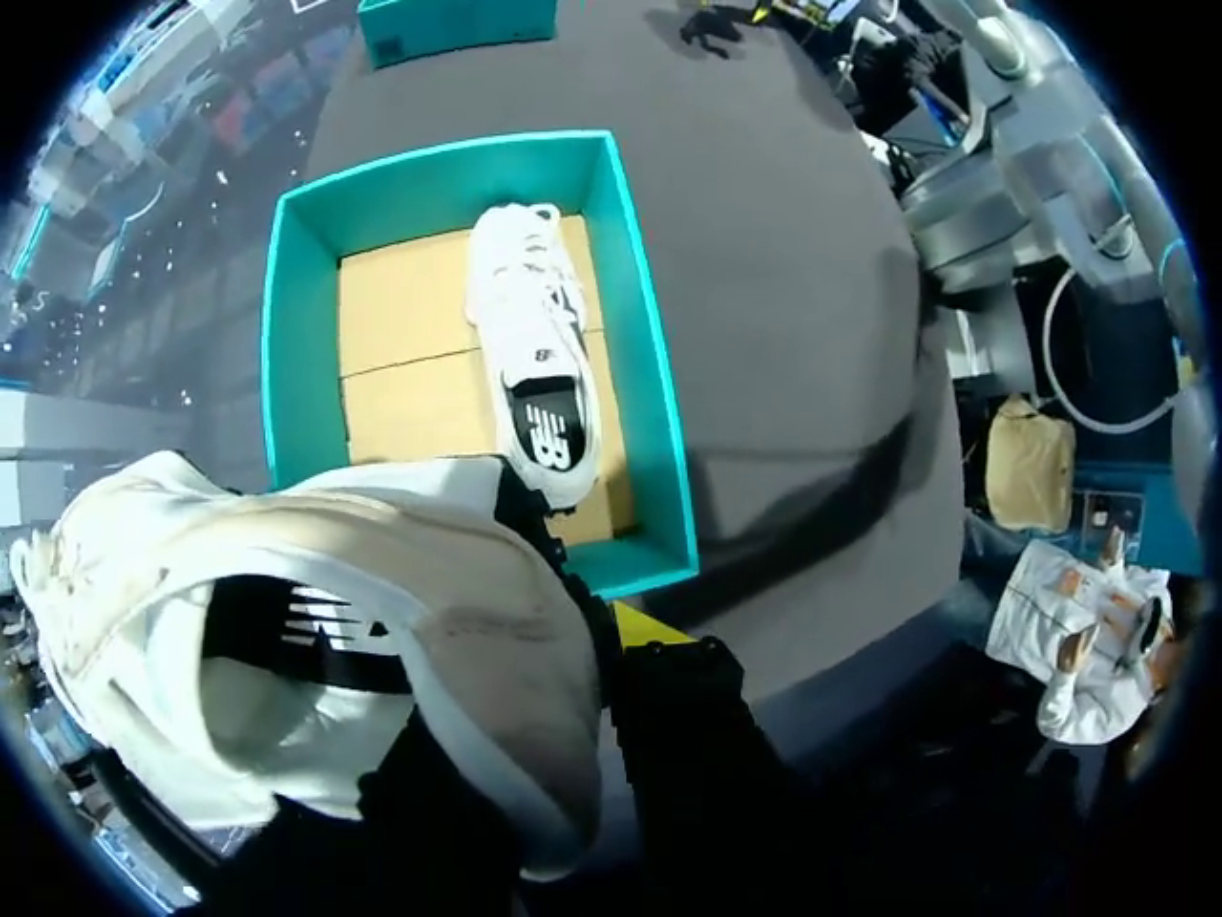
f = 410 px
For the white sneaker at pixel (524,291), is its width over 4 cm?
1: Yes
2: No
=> 1
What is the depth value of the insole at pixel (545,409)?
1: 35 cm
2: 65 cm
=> 1
